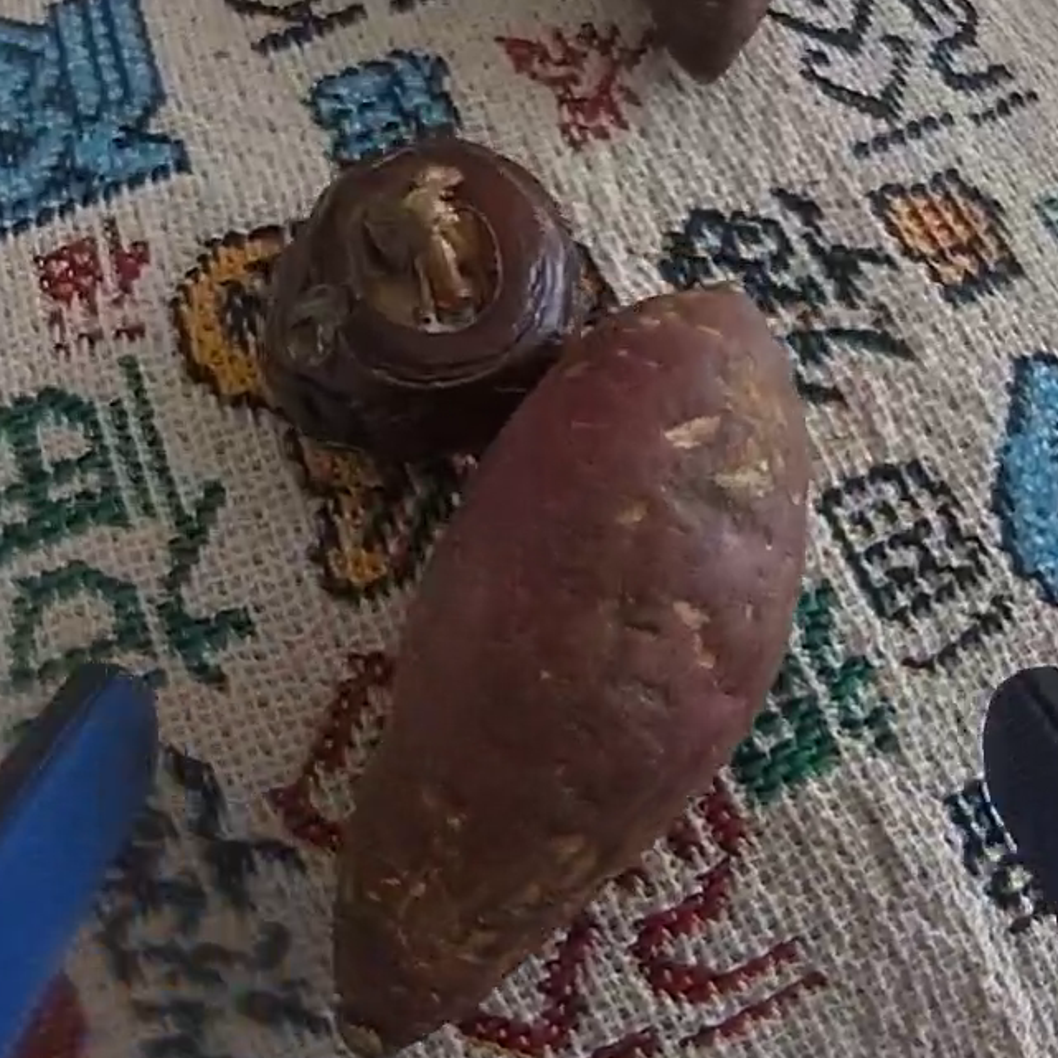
will need to grip the reddish-brown sweet potato at 613,583, how wide is it
I need it in m. Approximately 0.035 m.
